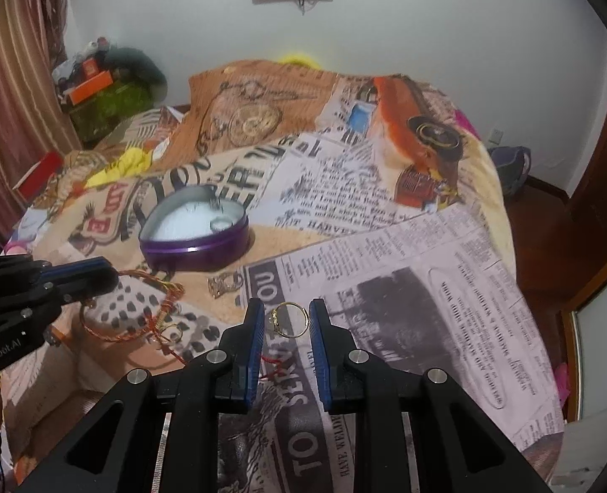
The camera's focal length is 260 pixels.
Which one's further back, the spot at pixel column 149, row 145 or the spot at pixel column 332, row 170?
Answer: The spot at pixel column 149, row 145.
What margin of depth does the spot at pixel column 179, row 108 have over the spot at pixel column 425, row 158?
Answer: 14.0 in.
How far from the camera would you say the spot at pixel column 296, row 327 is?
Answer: 6.9 in.
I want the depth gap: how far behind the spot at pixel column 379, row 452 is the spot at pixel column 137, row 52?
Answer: 36.6 in.
